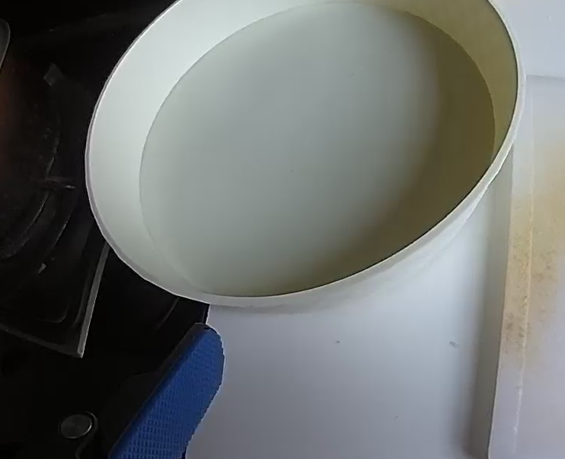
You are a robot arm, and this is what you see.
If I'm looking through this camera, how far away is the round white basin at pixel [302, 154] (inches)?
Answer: 12.2 in.
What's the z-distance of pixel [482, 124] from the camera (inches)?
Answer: 11.0 in.
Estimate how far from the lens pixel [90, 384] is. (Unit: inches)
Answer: 12.7 in.
